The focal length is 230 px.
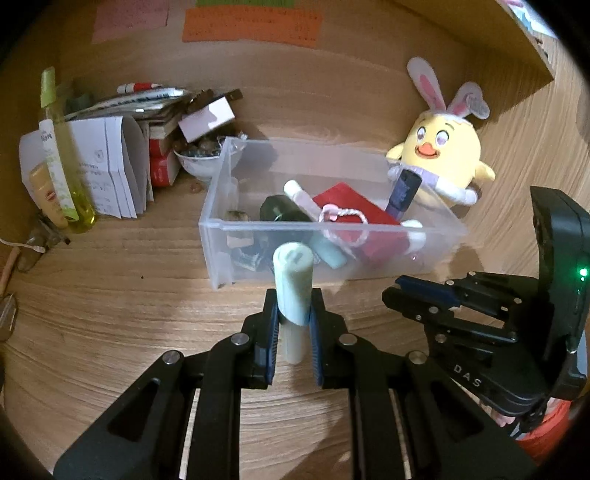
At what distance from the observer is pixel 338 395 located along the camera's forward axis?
0.458 ft

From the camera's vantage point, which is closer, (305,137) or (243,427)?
(243,427)

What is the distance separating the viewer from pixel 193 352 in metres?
0.15

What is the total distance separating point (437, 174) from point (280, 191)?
246 mm

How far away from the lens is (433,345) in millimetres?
100

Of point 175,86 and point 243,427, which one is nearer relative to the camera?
point 243,427

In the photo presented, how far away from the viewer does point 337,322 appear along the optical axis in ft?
0.29

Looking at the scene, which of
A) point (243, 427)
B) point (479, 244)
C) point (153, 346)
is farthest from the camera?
point (479, 244)

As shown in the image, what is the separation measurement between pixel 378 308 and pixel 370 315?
0.01 meters

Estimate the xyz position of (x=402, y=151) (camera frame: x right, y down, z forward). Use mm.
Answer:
(208, -167, 379)

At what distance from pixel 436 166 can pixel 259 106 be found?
0.978 feet

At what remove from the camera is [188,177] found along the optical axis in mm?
314

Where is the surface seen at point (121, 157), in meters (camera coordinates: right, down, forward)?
(-0.181, -0.085, 0.174)

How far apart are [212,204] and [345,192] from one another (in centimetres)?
18.9

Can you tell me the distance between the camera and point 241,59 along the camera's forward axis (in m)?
0.26

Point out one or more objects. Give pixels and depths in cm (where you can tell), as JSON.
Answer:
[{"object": "clear plastic bin", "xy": [221, 225]}, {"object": "small box", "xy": [207, 119], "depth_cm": 25.2}, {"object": "pale green tube", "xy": [293, 280], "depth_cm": 8.8}, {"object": "yellow-green bottle", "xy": [65, 158]}, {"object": "bowl", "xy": [197, 161], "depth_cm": 26.1}]

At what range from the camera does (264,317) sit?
0.09 metres

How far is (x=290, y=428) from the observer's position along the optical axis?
0.12m
